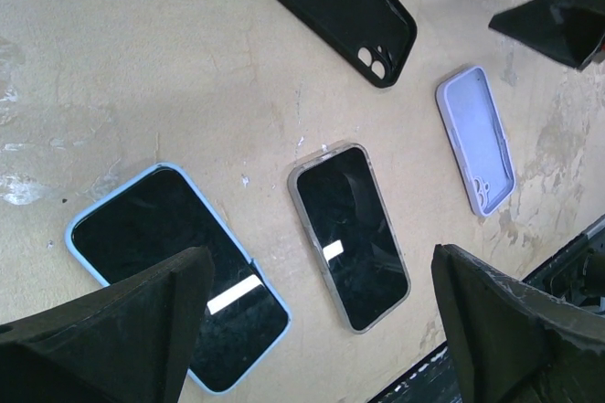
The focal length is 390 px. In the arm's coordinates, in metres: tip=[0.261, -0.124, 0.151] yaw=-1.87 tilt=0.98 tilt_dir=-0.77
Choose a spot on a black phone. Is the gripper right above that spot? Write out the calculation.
Black phone: at (334, 188)
Spot straight below the gripper: (219, 225)
Gap right in the image ≈ 0.091 m
Gap up in the image ≈ 0.025 m
Image right, in the arm's axes = (cos(yaw), sin(yaw)) = (cos(-1.87), sin(-1.87)) = (-0.295, -0.956)
Image up, in the arm's axes = (-sin(yaw), cos(yaw)) = (0.956, -0.295)
Move = gap right × image right + gap up × image up = 0.091 × (-0.295, -0.956) + 0.025 × (0.956, -0.295) = (-0.003, -0.094) m
Target = tip + move = (0.261, -0.124) + (-0.003, -0.094) = (0.258, -0.218) m
Length of the move = √((-0.003)² + (-0.094)²) = 0.094 m
Lined up (within 0.02 m)? 0.094 ≥ 0.02, so no
